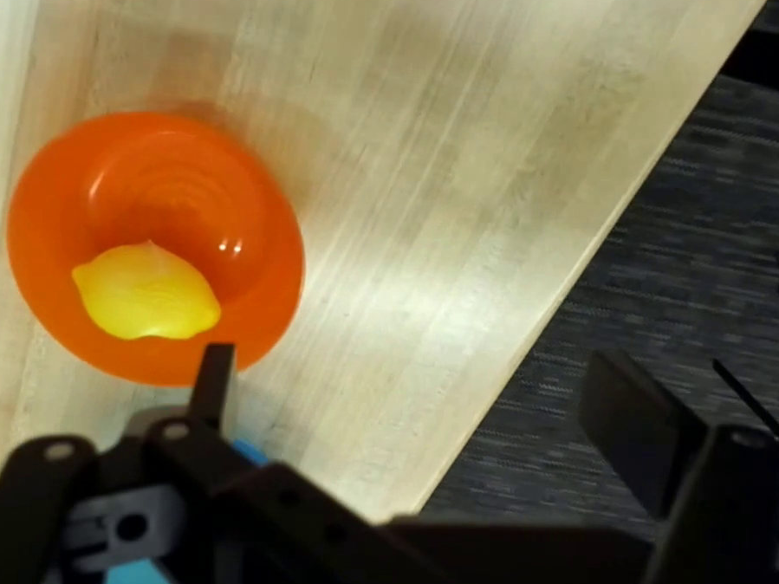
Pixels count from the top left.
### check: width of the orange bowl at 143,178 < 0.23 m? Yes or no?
yes

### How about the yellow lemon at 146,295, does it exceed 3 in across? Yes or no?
no

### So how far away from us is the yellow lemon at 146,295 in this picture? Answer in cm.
26.5 cm.

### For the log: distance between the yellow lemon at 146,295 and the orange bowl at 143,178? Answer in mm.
About 56 mm apart.

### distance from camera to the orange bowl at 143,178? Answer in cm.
Its depth is about 28.3 cm.

